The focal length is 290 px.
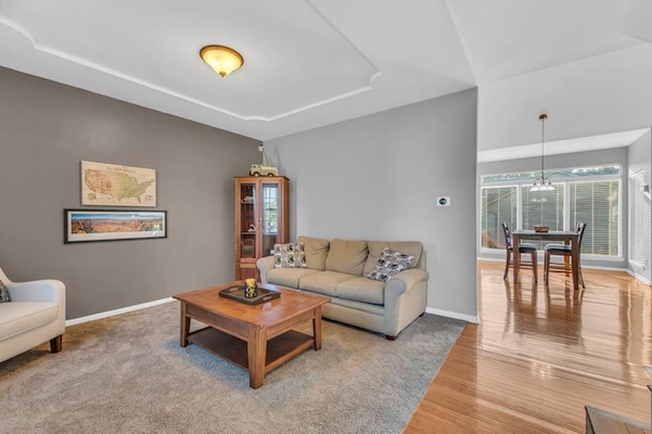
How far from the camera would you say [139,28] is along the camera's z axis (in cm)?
220

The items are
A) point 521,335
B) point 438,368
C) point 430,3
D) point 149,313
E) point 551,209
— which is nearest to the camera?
point 430,3

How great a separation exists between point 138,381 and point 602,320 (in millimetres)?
4504

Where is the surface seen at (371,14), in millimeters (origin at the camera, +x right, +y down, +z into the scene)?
(309, -1387, 1969)

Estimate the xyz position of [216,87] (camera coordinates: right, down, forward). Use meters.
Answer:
(-1.24, -1.47, 3.22)

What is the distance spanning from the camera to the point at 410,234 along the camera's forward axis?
3.61 metres

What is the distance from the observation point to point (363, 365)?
229cm

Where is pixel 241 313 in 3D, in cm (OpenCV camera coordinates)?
(-64, 73, 218)

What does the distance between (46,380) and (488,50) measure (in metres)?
4.28

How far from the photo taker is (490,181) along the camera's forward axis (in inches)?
294

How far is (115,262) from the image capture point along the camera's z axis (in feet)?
11.0

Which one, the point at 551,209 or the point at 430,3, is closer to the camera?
the point at 430,3

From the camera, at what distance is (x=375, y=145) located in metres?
3.88

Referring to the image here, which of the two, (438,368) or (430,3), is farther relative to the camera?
(438,368)

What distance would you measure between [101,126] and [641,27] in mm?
4949

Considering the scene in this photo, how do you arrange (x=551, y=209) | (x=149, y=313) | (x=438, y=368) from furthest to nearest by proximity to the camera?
(x=551, y=209), (x=149, y=313), (x=438, y=368)

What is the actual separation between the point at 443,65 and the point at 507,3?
750 millimetres

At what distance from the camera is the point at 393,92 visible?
3274mm

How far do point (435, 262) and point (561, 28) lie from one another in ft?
7.74

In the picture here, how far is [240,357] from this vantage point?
221 cm

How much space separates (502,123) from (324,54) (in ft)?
11.8

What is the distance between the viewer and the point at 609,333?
288 cm

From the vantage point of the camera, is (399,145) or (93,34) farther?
(399,145)
